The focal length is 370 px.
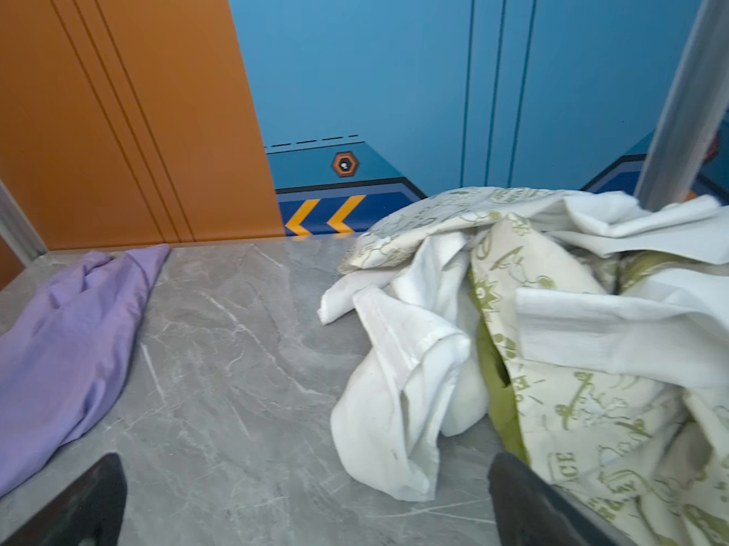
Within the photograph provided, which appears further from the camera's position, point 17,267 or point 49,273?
point 17,267

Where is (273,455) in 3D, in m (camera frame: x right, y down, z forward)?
(-0.097, 0.176, 0.374)

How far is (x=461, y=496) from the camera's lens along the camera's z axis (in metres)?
0.345

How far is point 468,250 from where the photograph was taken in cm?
42.3

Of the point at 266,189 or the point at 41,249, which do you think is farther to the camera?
the point at 41,249

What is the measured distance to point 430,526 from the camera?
328 mm

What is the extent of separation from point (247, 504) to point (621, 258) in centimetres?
37.3

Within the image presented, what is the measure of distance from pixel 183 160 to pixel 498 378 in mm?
590

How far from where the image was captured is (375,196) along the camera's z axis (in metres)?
0.654

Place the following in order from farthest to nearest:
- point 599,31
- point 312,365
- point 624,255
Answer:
point 599,31
point 312,365
point 624,255

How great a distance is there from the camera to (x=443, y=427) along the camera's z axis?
0.361 meters

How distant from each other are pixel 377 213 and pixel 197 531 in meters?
0.507

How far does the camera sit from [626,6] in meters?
0.492

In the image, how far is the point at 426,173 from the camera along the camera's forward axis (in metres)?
0.627

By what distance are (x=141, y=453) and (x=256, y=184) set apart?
435 millimetres

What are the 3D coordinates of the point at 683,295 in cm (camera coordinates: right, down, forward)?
(18.2, 1.2, 24.8)

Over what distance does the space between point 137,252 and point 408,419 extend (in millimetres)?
604

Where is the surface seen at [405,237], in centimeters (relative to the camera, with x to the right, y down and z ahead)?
(3.9, -3.5, 39.2)

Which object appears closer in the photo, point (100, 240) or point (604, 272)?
point (604, 272)

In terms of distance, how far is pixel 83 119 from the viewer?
0.576m

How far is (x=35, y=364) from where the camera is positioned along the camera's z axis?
45.0 cm

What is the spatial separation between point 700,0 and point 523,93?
19.1cm

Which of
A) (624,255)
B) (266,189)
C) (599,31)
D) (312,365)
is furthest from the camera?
(266,189)
